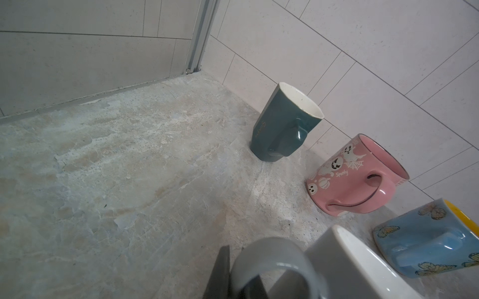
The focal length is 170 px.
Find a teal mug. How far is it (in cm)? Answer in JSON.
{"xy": [292, 114], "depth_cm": 23.6}
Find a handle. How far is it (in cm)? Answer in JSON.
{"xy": [288, 141], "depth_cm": 22.9}
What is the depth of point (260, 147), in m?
0.294
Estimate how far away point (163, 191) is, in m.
0.189
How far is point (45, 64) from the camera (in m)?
0.216
